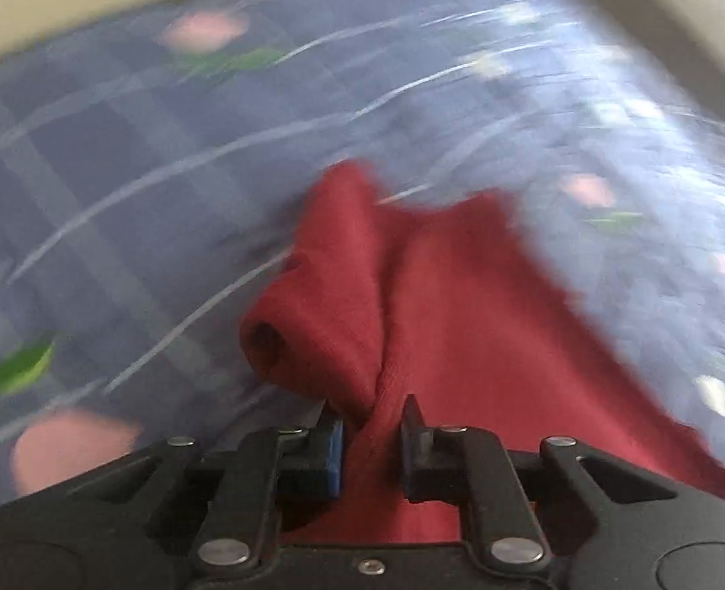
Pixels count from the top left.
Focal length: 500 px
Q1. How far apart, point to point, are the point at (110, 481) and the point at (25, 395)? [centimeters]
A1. Roughly 11 cm.

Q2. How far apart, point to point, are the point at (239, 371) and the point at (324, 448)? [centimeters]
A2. Roughly 11 cm.

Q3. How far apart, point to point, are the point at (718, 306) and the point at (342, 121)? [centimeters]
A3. Roughly 45 cm.

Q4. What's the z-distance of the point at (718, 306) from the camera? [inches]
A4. It's 18 in away.

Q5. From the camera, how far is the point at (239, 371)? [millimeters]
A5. Estimated at 201 mm.

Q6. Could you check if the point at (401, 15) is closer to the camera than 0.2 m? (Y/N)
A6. N

